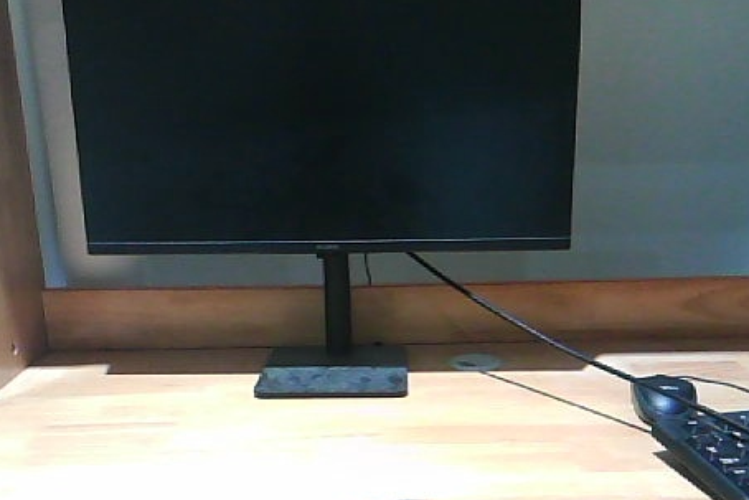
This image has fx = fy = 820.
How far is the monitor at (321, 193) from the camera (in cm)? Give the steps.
Physical size ≈ 53.0 cm
Endpoints: (81, 193), (571, 193)
Size in the image = 571 - 81 = 490 px
Depth = focal length × physical size / size in the image = 820 × 53.0 / 490 = 88.7 cm
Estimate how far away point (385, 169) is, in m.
0.893
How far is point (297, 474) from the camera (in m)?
0.723
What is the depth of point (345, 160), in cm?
89.0
